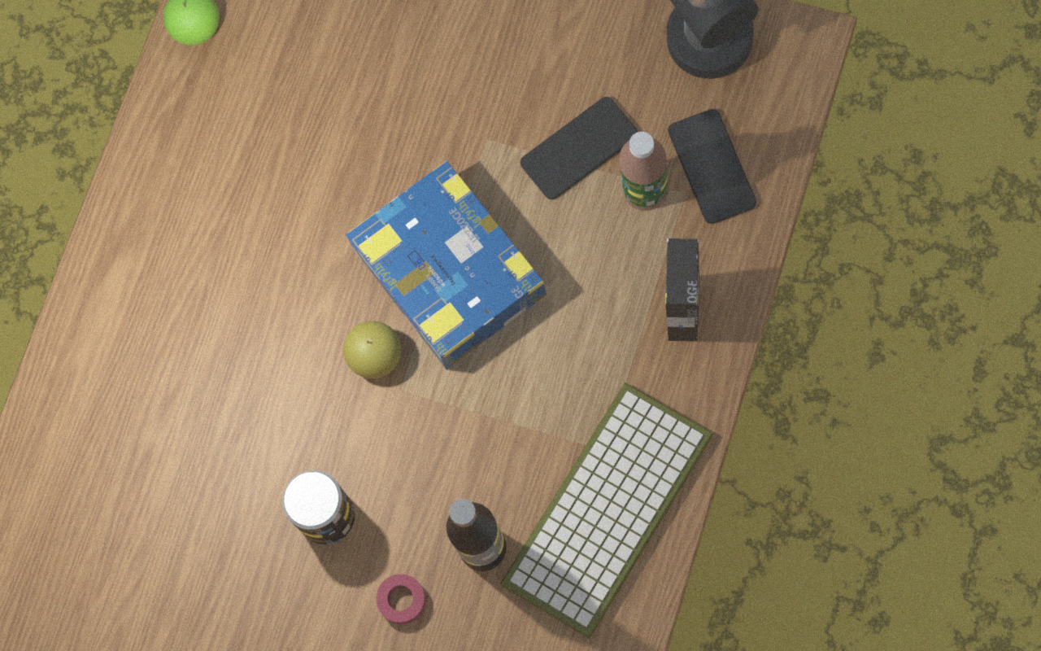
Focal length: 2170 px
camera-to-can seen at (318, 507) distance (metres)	2.6
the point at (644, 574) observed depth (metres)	2.7
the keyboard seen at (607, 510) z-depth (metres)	2.7
